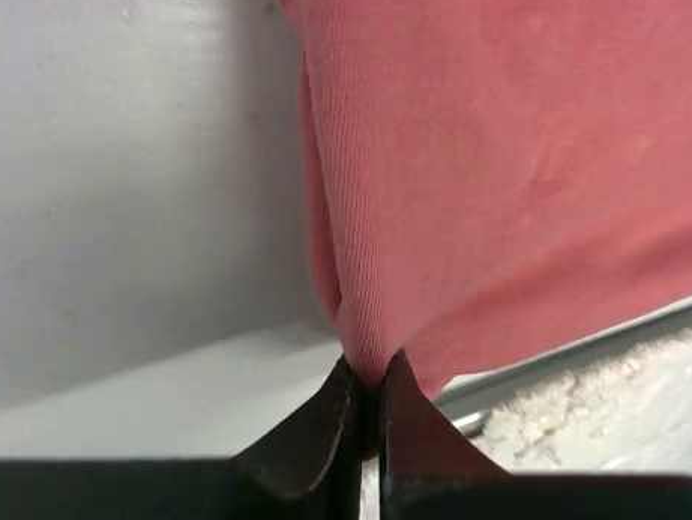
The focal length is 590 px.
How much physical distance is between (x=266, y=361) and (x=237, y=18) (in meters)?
0.092

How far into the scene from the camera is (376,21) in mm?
120

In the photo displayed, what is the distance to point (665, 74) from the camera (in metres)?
0.159

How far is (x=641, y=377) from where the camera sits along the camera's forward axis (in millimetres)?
258

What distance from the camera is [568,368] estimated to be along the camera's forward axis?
0.778ft

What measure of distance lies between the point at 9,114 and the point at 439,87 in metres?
0.086

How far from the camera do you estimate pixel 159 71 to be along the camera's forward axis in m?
0.116

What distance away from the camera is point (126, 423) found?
16.1 centimetres

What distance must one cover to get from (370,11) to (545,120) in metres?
0.059

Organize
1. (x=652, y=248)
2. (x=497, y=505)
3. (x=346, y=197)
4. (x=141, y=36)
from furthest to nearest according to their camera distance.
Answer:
(x=652, y=248), (x=346, y=197), (x=141, y=36), (x=497, y=505)

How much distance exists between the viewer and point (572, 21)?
13.8 centimetres

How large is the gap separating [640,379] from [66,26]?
0.257 m

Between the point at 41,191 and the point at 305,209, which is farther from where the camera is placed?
the point at 305,209

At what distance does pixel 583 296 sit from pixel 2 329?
17.0cm

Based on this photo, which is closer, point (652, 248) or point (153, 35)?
point (153, 35)

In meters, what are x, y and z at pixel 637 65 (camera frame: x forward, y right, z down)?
(0.153, 0.079, -0.053)

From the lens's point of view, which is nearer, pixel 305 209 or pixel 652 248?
pixel 305 209

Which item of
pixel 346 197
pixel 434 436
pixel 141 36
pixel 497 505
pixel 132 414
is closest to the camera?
pixel 497 505

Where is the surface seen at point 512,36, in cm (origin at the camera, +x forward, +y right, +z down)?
(13.5, 3.9, -5.2)

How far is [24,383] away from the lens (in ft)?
0.467

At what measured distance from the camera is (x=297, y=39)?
4.83 inches

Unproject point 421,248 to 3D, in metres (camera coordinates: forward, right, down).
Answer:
(0.153, 0.020, -0.003)

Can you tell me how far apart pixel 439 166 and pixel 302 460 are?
88mm
